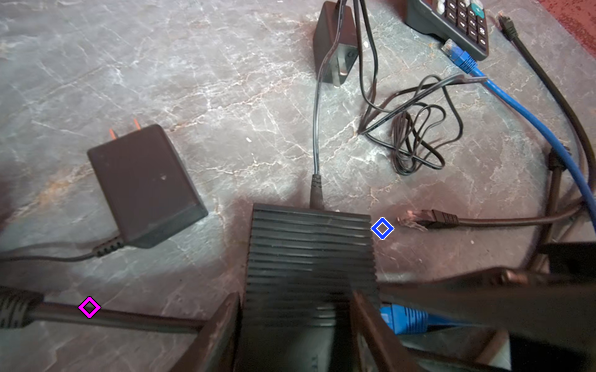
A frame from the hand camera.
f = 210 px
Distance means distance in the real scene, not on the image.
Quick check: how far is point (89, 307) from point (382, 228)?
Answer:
Roughly 16.5 cm in a straight line.
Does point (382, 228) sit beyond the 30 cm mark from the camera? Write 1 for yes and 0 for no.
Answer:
0
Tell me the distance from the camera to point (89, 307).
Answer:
Close to 9.1 cm.
